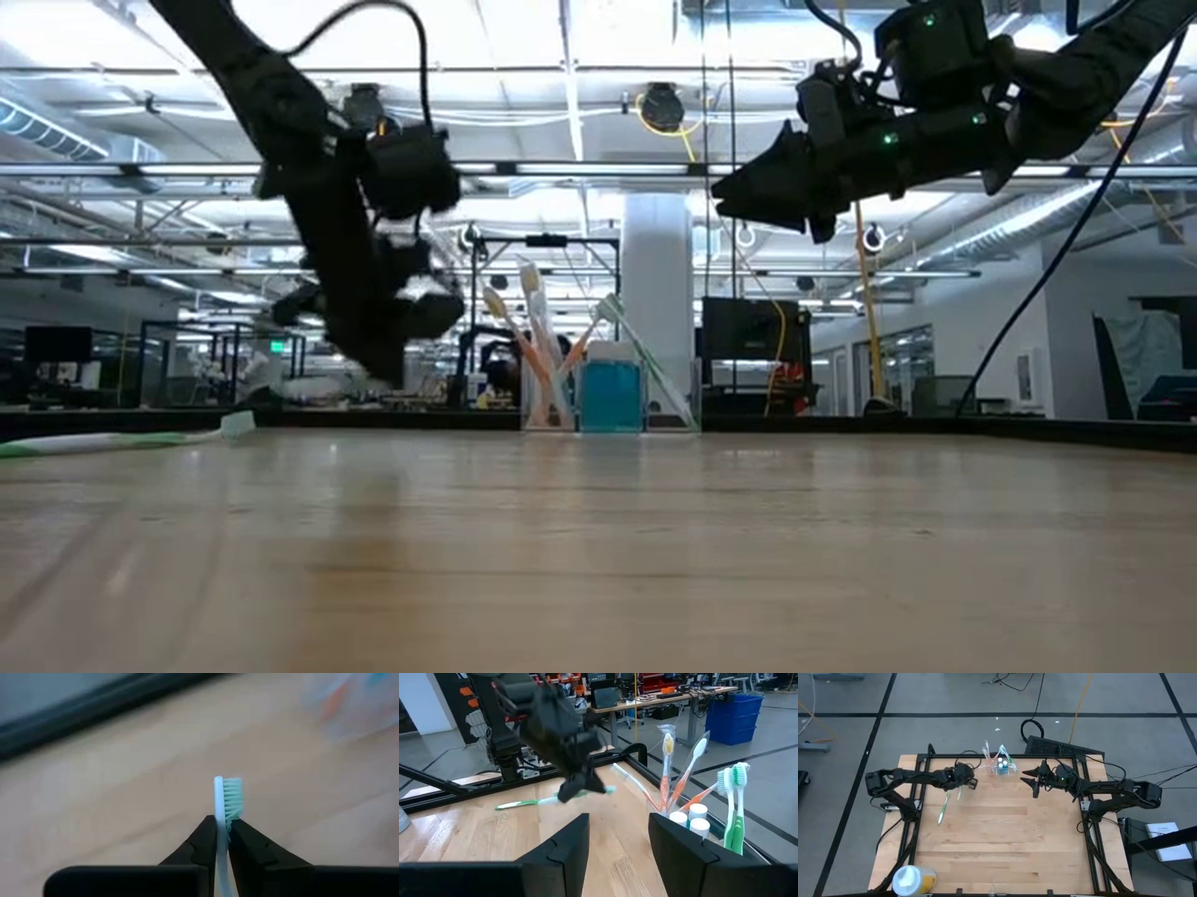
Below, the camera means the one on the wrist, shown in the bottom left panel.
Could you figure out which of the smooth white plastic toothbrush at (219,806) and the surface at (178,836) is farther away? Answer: the surface at (178,836)
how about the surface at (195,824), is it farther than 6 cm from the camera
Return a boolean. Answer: true
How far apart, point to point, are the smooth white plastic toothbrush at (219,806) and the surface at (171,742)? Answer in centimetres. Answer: about 9.3 cm
